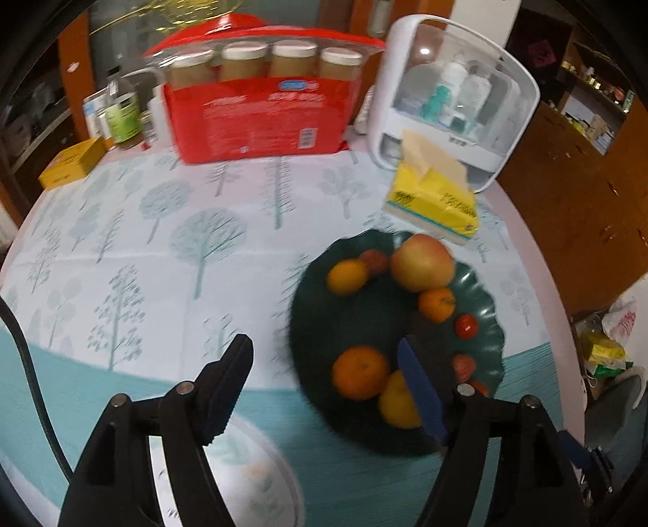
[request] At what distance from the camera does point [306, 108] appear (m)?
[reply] Looks like 0.299 m.
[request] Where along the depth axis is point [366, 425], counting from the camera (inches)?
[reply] Roughly 7.2 in from the viewpoint.
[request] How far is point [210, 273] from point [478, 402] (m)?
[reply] My estimate is 0.261 m.
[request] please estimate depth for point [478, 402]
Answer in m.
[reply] 0.062 m.
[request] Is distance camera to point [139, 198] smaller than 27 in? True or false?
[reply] true
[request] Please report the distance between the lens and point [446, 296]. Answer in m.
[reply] The camera is 0.230 m from point [446, 296].
